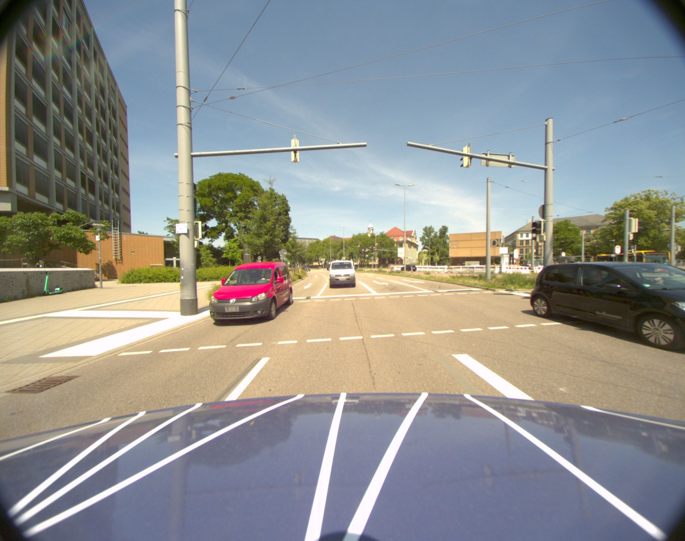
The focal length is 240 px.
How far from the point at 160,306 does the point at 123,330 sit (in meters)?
3.81

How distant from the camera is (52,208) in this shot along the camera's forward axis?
24717mm

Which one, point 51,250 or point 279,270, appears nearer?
point 279,270

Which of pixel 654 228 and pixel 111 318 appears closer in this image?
pixel 111 318

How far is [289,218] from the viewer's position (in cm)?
4710

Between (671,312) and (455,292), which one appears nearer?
(671,312)

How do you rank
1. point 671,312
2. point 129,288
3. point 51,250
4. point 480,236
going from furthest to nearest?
point 480,236
point 51,250
point 129,288
point 671,312

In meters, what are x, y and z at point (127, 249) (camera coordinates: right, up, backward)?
(-23.65, 2.62, -26.29)

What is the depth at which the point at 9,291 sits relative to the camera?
10.00m

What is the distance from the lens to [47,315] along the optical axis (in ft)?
26.3

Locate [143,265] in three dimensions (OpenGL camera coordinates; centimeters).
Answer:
(-2263, 81, -2715)

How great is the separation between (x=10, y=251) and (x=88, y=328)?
2077 cm

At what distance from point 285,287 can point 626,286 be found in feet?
30.8

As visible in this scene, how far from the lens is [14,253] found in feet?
59.0

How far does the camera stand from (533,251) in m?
29.4

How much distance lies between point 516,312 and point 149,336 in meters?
10.7

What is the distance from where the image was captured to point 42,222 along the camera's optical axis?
19721 millimetres

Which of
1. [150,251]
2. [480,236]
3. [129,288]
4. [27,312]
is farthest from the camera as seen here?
[480,236]

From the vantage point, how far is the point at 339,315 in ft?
26.7

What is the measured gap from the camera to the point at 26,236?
18594 millimetres

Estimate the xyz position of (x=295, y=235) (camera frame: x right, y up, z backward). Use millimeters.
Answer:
(-5481, 4263, -27444)

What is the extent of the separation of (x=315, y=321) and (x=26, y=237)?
26655 millimetres

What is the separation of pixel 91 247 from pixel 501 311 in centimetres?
3067
